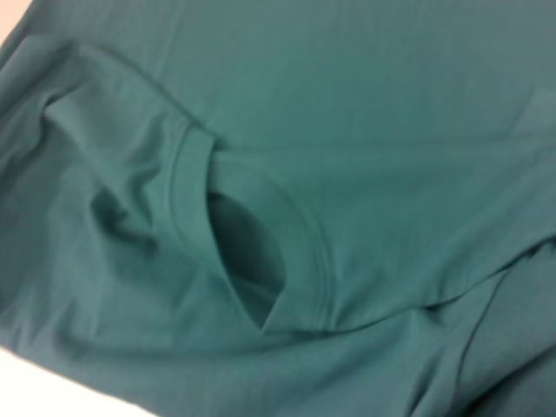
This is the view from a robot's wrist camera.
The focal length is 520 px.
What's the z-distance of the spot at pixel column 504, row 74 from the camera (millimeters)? 301 mm
